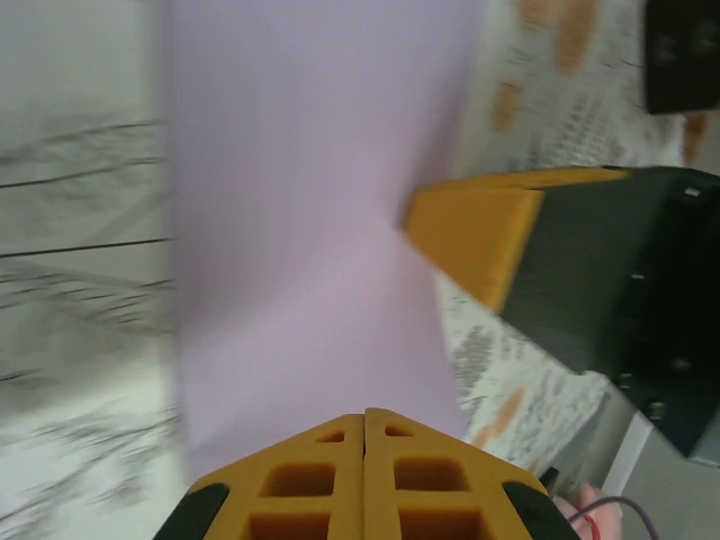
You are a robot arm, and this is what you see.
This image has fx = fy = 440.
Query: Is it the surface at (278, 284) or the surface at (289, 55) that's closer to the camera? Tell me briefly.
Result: Looks like the surface at (289, 55).
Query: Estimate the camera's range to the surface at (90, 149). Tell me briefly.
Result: Approximately 7.4 cm.
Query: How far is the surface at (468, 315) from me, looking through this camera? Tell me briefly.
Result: Close to 20.4 cm.
